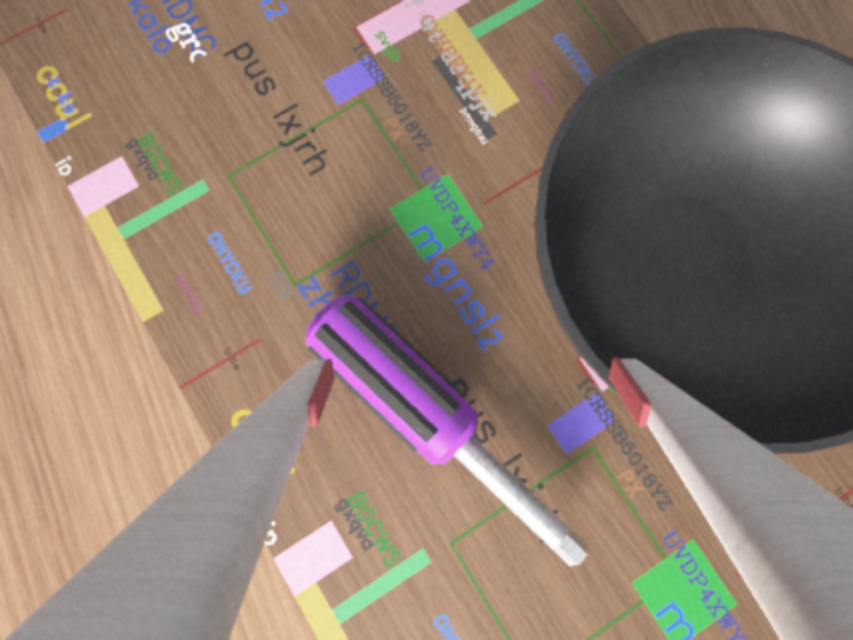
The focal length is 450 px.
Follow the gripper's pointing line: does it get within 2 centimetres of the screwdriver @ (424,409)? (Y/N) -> N
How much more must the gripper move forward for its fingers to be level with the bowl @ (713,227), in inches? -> 3.1 inches
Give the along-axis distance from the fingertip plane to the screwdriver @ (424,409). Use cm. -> 1.6 centimetres
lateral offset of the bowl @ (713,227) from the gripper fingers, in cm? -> right: 10.6 centimetres
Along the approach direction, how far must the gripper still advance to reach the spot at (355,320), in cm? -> 3.3 centimetres
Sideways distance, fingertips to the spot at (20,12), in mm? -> left: 199 millimetres
